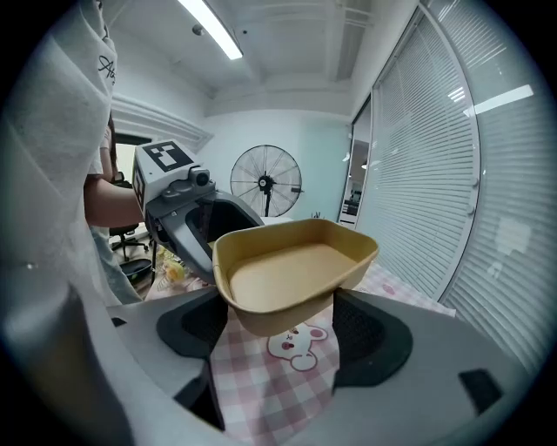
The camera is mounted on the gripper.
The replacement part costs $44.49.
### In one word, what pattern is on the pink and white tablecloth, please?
Checkered

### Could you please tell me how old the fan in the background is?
I'm sorry, but the fan's age can't be determined from the photo.

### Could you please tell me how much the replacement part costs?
The replacement part costs $44.49.

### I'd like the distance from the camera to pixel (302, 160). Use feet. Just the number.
7.0

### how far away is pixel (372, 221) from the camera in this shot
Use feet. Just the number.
3.3

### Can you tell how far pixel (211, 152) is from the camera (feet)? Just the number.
8.1

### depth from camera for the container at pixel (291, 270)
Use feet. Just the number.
0.4

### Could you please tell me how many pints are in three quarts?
Six pints

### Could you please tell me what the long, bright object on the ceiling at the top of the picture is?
A ceiling light

